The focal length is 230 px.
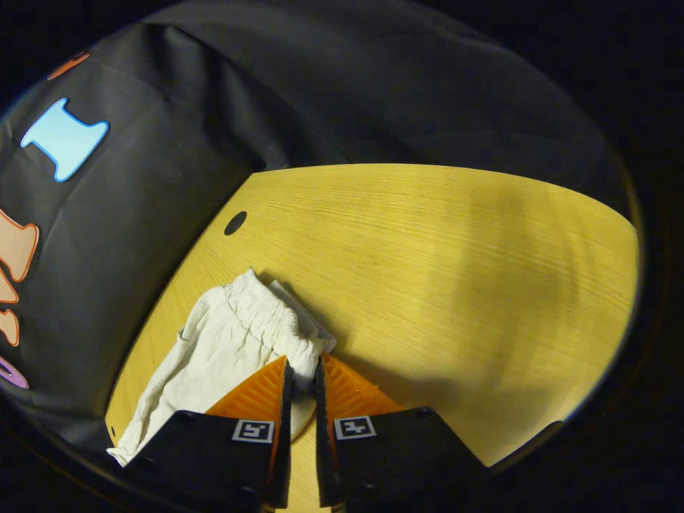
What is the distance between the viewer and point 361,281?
17.5cm

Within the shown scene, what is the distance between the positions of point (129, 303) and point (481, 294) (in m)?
0.629

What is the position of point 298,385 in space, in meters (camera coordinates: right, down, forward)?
(-0.021, 0.083, 0.109)

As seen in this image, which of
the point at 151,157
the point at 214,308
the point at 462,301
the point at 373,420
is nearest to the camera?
the point at 373,420

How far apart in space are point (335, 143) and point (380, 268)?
590 millimetres

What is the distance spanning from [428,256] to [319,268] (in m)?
0.096

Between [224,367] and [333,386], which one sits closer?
[333,386]

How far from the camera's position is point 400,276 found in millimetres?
161

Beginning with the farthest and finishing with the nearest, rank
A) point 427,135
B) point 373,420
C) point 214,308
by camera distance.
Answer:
1. point 427,135
2. point 214,308
3. point 373,420

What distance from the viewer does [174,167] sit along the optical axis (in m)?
0.369

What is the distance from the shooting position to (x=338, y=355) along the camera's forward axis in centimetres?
14.7

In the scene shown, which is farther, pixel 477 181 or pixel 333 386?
pixel 477 181

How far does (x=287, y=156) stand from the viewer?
1.905 feet

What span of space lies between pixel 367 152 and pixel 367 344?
0.606 metres

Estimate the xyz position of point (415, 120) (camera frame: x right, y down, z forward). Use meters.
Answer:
(0.192, -0.360, 0.435)

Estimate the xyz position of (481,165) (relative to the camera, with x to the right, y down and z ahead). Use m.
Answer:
(0.371, -0.259, 0.468)

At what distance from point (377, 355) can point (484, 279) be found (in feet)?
0.289

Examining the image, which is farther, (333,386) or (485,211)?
(485,211)

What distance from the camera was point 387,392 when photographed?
0.382ft

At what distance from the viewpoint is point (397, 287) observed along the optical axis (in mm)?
157

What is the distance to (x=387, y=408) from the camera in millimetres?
76

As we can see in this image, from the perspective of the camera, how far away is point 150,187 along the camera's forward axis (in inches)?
13.34

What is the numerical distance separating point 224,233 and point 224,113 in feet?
1.217
